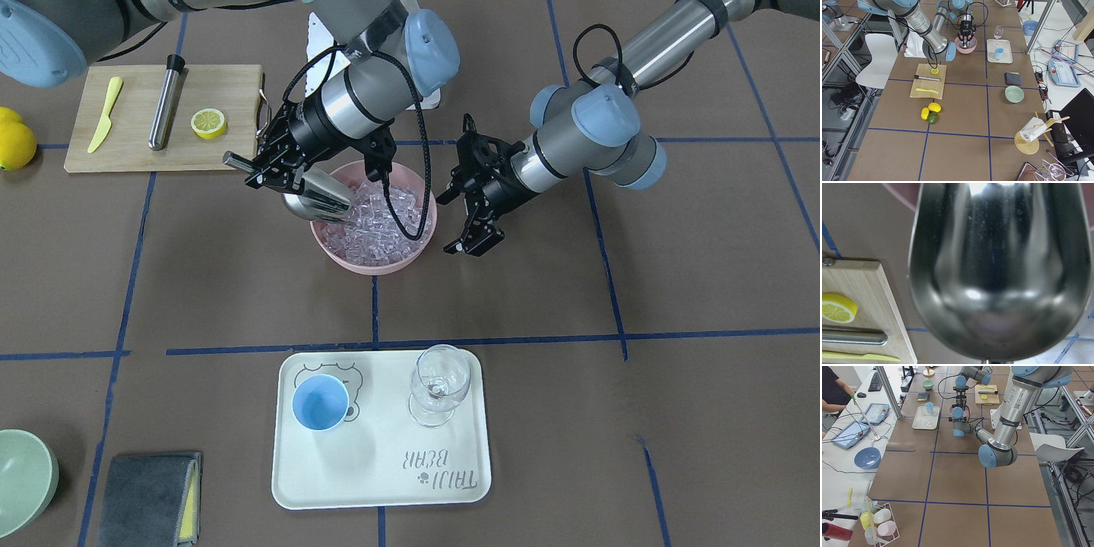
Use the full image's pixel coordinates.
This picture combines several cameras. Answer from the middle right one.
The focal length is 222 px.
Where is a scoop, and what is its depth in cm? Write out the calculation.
Position in the image: (999, 265)
Edge pixels: (910, 284), (1091, 284)
Size in pixels = 1091 - 910 = 181 px
Physical size ≈ 8.9 cm
Depth = focal length · physical size / size in pixels = 222 · 8.9 / 181 = 10.9 cm
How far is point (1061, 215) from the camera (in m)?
0.103
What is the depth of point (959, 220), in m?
0.105
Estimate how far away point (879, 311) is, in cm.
36.6
